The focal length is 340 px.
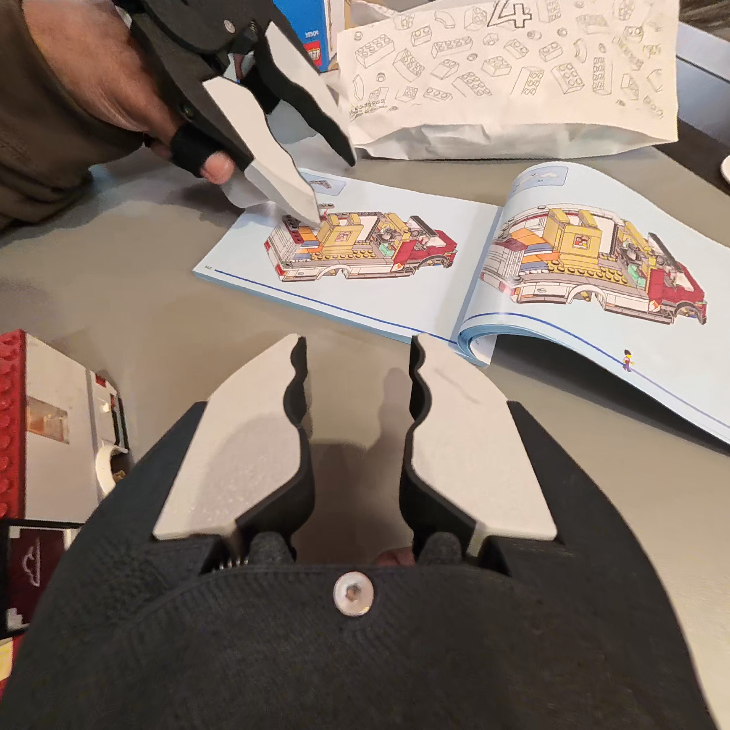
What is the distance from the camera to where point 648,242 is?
18.4 cm

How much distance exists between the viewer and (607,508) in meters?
0.067

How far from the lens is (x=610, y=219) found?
0.601 ft

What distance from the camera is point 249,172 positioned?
198mm

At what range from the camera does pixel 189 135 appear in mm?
192

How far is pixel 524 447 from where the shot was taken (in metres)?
0.080

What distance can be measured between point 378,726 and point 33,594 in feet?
0.397

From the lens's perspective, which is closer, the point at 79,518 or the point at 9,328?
the point at 79,518

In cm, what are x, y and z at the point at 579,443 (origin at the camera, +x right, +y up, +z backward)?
(10.5, -3.8, -16.7)

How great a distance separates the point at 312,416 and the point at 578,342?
130mm

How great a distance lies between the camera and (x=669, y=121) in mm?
251

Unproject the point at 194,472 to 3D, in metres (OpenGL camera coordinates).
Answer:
(-0.037, -0.023, -0.073)

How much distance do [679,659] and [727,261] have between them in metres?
0.250

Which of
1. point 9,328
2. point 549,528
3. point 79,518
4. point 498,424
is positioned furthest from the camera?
point 9,328

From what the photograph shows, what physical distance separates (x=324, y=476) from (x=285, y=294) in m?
0.115

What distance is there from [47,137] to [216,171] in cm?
11.9

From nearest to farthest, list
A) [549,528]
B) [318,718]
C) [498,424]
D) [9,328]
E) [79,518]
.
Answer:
1. [318,718]
2. [549,528]
3. [498,424]
4. [79,518]
5. [9,328]

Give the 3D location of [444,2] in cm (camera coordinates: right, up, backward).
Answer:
(10.1, 46.3, -42.5)

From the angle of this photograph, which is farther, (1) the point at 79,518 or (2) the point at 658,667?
(1) the point at 79,518

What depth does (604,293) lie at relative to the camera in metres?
0.162

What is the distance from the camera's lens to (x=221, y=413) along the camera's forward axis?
89 mm

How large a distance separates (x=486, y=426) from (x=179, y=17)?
0.767 ft

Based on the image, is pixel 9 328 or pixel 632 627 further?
pixel 9 328
